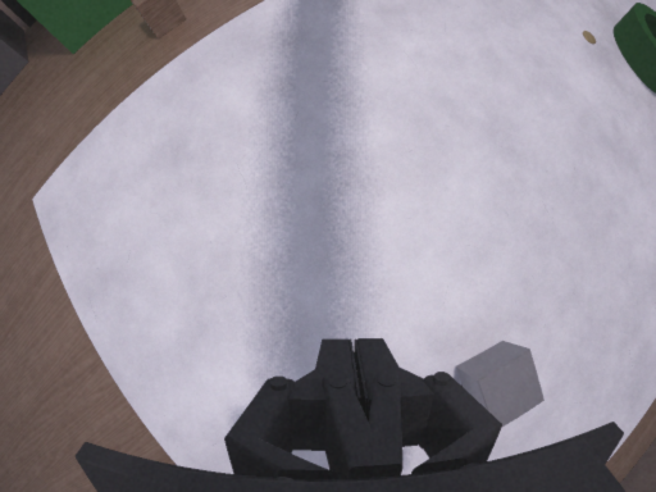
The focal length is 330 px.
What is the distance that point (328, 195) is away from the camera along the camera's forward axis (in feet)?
0.70

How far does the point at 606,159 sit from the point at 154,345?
39.5 centimetres

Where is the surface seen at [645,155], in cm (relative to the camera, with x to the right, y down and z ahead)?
(31.2, -8.9, 21.0)

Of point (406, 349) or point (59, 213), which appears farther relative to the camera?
point (59, 213)

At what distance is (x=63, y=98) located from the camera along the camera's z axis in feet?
3.60

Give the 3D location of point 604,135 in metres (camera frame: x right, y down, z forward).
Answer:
(0.249, -0.100, 0.214)

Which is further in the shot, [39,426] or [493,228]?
[39,426]

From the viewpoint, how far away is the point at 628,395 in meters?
0.18

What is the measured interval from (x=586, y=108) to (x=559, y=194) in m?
0.10

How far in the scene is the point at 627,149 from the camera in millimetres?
212

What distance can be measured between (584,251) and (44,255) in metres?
1.57

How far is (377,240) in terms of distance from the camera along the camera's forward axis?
0.685 ft

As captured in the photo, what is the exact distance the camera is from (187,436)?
0.20m

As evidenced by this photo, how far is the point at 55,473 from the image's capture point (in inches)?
34.57

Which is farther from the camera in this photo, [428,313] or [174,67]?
[174,67]

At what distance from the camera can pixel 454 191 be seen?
0.21 m

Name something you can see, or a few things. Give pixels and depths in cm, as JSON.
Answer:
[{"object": "cube", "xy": [502, 381], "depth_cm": 15.8}, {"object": "coin", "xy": [588, 37], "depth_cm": 22.6}]

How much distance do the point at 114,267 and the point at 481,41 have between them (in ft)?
1.15
